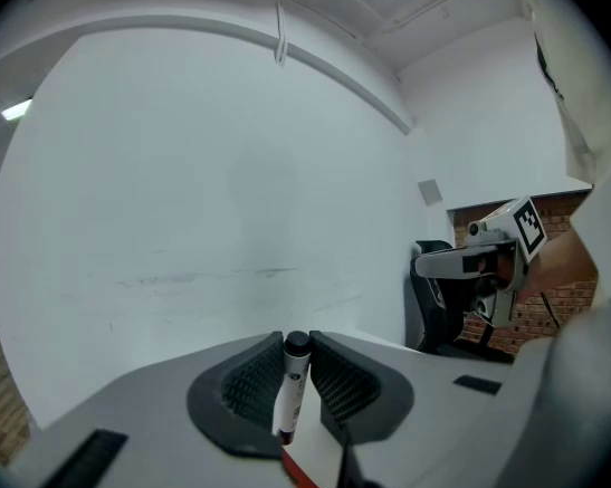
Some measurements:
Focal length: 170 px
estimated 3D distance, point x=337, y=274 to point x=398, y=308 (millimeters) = 547
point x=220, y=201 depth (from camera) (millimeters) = 405
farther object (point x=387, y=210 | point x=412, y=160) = point x=412, y=160
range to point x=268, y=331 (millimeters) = 447
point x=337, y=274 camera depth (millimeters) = 615
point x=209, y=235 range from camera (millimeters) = 383
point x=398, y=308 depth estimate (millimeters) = 868
